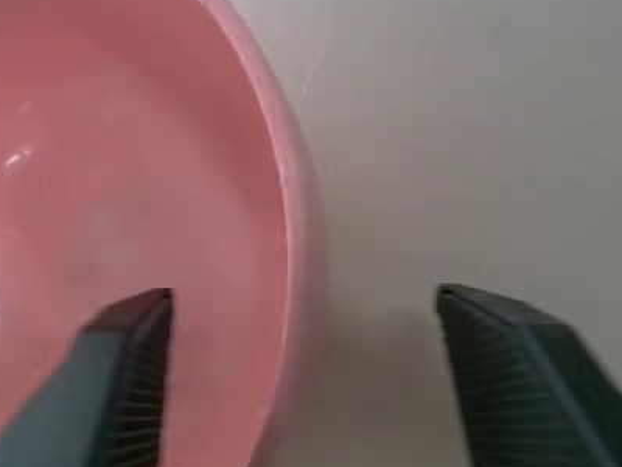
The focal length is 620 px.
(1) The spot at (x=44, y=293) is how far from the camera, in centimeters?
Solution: 15.5 cm.
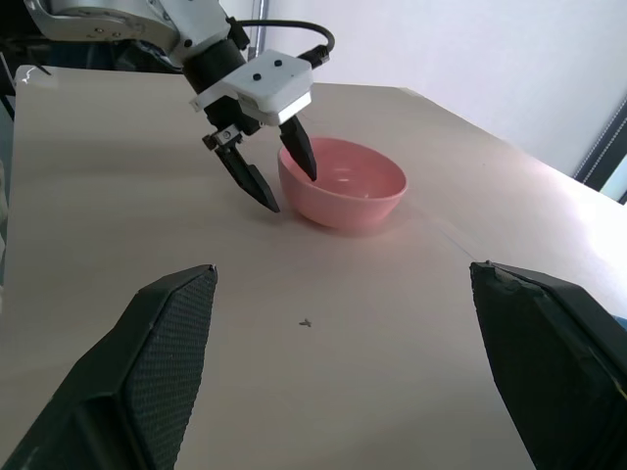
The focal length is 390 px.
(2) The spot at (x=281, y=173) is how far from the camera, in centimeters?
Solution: 37.6 cm.
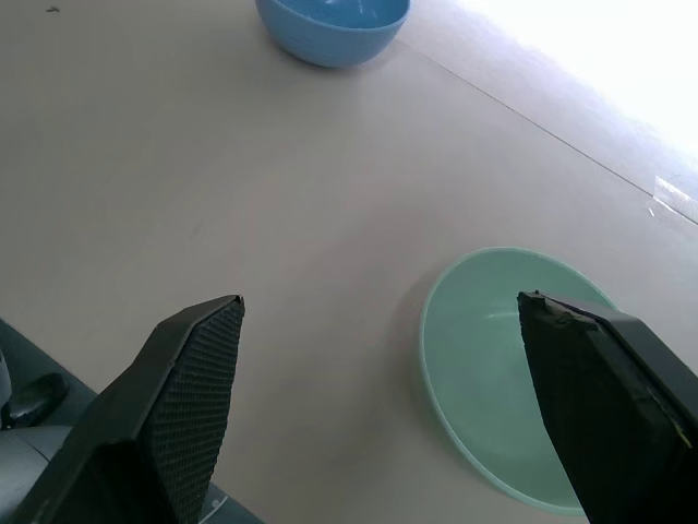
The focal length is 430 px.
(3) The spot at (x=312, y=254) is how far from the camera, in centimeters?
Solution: 27.2 cm.
